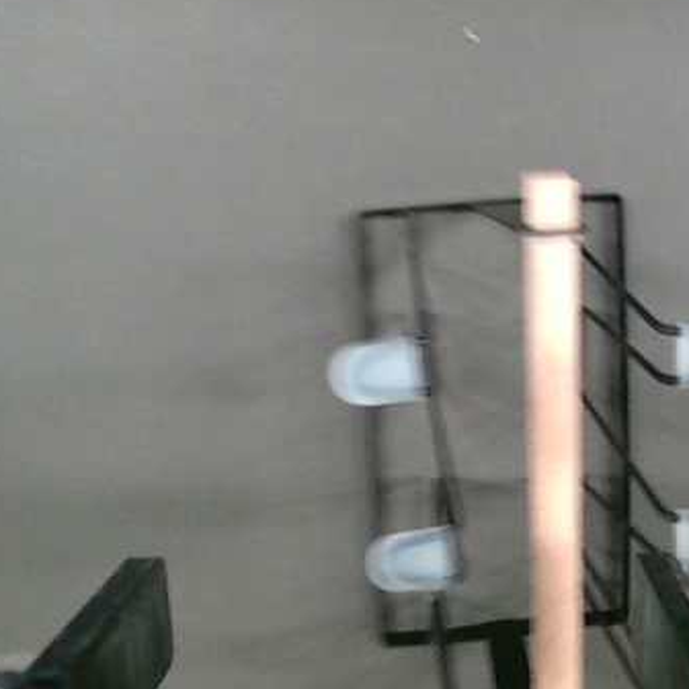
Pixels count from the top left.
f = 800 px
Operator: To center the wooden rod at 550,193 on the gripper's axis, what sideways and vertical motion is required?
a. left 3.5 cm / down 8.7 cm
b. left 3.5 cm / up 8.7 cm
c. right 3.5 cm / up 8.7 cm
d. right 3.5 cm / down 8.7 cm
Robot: c
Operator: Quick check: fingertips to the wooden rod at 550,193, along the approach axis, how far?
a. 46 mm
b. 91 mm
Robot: a
